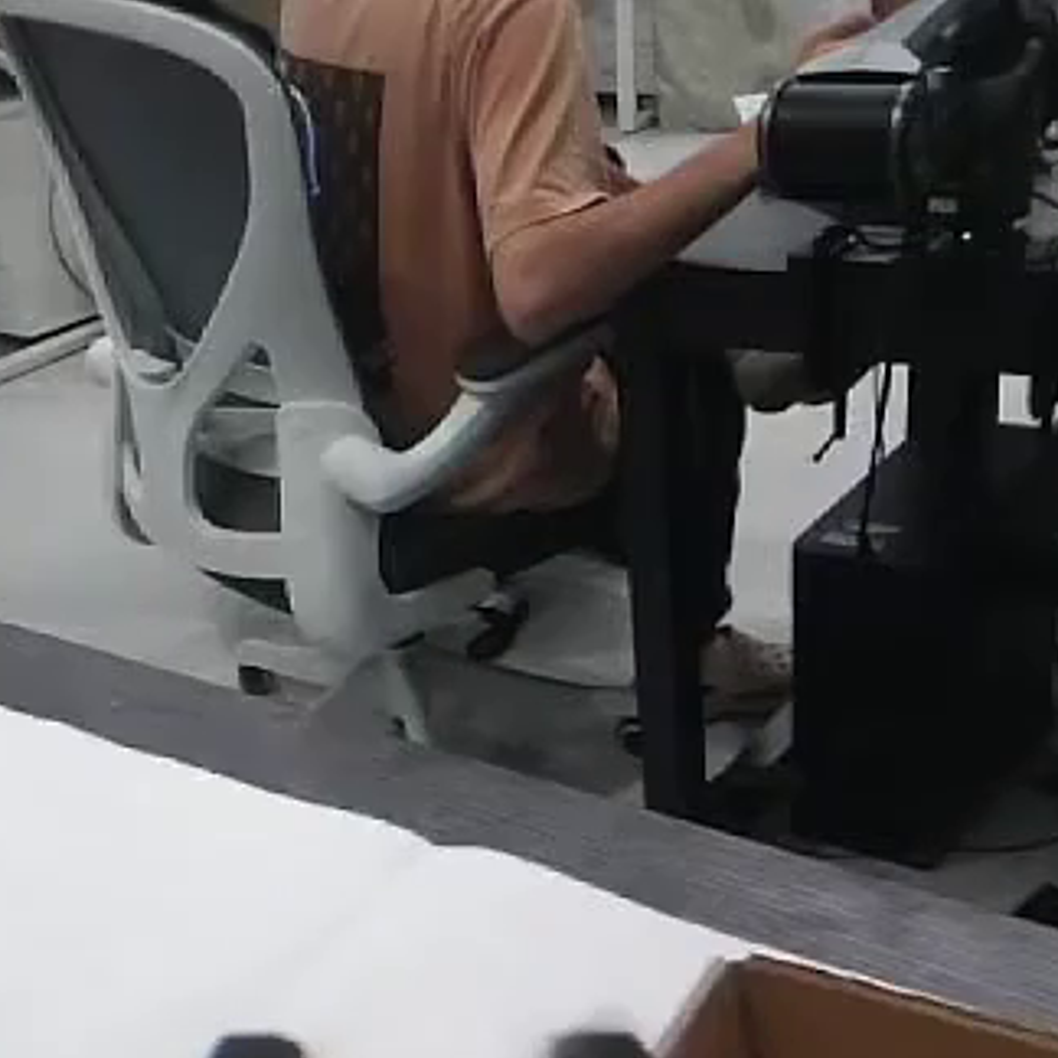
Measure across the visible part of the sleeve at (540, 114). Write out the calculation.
Real size ≈ 11.3 cm
Opposite edges: (467, 130), (595, 103)
Size in the image = sqrt((595 - 467)^2 + (130 - 103)^2) = 131 px
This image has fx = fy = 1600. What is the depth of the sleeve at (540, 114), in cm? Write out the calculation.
Depth = focal length * real size / size in the image = 1600 * 11.3 / 131 = 138.0 cm
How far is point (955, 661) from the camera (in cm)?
168.3
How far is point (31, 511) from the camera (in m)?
2.96
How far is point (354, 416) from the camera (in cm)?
152.8
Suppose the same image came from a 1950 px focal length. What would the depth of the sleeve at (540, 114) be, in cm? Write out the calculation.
Depth = focal length * real size / size in the image = 1950 * 11.3 / 131 = 168.2 cm
